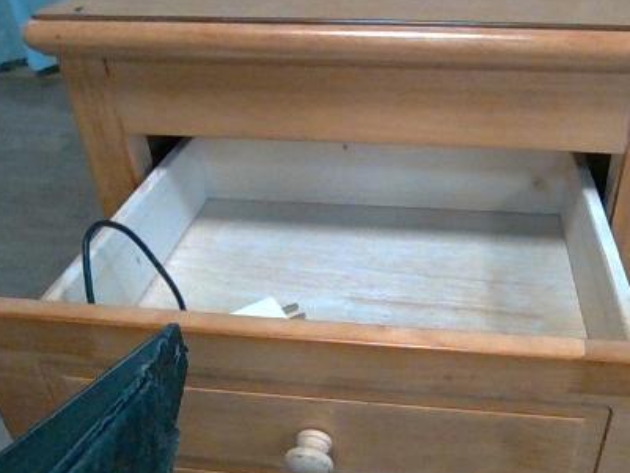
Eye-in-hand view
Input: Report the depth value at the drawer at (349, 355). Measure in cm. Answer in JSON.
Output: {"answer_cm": 29.6}
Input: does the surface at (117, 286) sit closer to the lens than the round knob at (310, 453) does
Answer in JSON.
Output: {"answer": false}
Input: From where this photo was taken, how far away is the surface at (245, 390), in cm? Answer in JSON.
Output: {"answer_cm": 32.5}
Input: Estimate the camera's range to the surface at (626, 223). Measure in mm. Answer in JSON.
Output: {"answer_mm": 444}
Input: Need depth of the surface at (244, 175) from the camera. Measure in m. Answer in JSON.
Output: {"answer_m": 0.582}
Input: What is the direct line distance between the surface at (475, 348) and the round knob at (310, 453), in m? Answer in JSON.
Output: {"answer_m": 0.101}
